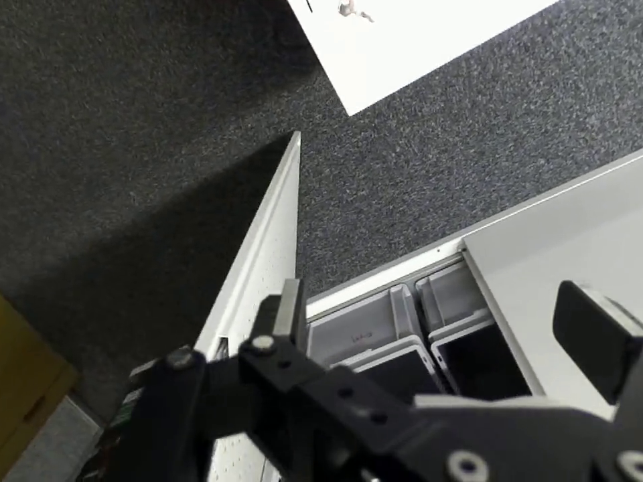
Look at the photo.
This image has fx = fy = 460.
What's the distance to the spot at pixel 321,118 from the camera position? It's roughly 1.38 metres from the lens.
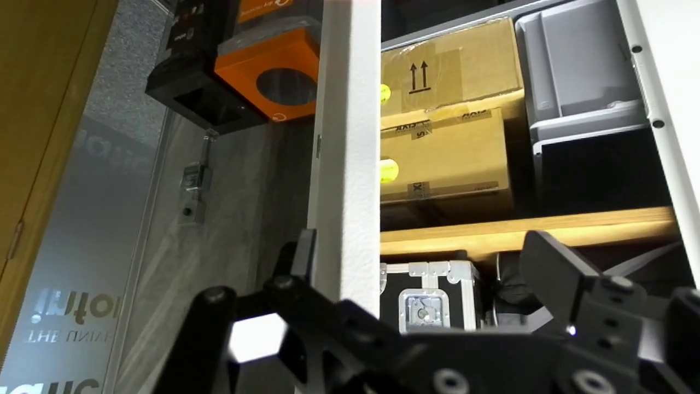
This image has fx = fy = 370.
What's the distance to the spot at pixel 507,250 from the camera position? It's roughly 0.76 metres from the lens.
